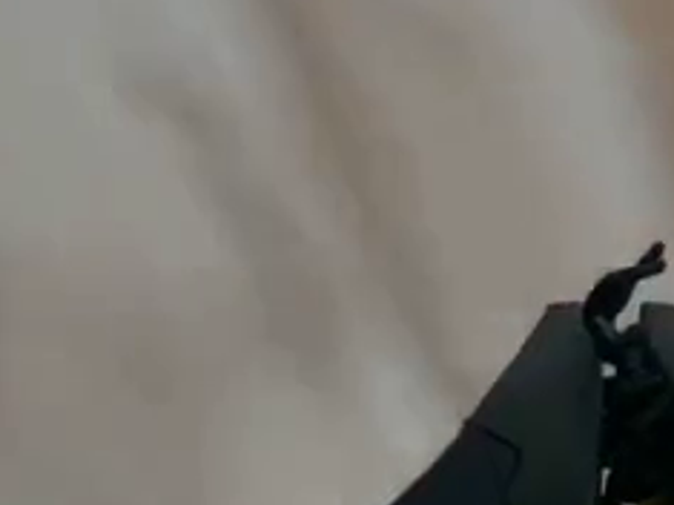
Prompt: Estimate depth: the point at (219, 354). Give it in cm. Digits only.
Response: 14.7

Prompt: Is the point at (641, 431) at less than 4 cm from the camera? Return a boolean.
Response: false

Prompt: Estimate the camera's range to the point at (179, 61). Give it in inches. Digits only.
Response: 5.3

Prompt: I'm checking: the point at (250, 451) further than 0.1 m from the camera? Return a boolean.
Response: true

